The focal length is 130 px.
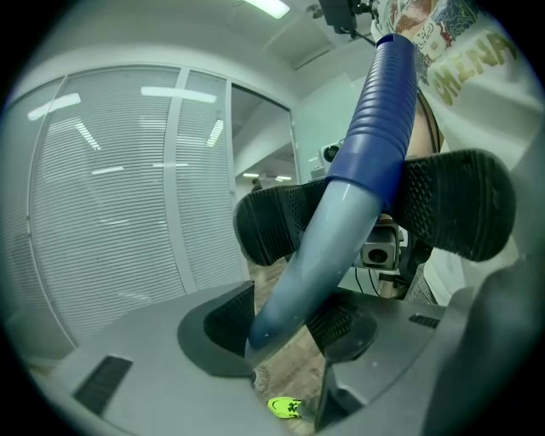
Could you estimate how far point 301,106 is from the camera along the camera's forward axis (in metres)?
1.510

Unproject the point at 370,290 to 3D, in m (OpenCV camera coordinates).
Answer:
(1.149, 0.911, 1.231)

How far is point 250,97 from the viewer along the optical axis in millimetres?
2488

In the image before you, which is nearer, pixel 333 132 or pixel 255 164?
pixel 333 132

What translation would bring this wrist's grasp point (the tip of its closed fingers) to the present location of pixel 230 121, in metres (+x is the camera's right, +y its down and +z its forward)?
(-0.458, -0.996, 0.954)

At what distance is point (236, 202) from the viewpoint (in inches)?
44.53

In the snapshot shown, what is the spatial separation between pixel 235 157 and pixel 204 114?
143.98 inches

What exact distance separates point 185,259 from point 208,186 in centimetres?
59.7

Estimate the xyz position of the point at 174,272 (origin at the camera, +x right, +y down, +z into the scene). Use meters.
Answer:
(-0.747, 0.414, 0.766)

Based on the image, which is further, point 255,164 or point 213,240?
point 255,164

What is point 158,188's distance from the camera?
712 millimetres

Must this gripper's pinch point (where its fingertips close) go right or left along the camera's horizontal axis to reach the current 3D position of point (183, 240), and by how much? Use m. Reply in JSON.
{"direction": "left", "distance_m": 0.694}

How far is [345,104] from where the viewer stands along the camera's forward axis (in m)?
1.073

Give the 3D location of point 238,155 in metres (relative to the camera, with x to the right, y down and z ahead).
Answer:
(-1.251, -2.073, 4.032)

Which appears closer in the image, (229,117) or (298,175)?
(229,117)

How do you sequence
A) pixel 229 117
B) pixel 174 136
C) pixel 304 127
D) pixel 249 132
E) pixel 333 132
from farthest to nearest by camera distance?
pixel 249 132, pixel 304 127, pixel 333 132, pixel 229 117, pixel 174 136

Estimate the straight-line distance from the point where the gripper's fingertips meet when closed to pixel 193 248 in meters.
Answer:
1.017

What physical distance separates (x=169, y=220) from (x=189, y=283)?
51.6 cm

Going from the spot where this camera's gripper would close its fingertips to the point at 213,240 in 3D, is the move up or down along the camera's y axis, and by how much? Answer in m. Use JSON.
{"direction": "down", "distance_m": 0.146}

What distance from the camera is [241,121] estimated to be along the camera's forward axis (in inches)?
134.65

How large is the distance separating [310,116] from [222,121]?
1157 millimetres

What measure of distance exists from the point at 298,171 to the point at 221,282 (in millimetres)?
1650

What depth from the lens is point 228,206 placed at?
1.084 meters

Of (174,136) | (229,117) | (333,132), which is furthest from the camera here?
(333,132)

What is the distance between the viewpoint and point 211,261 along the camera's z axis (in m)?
0.968

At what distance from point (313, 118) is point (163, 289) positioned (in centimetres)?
237.2

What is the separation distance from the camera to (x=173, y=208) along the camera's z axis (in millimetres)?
785
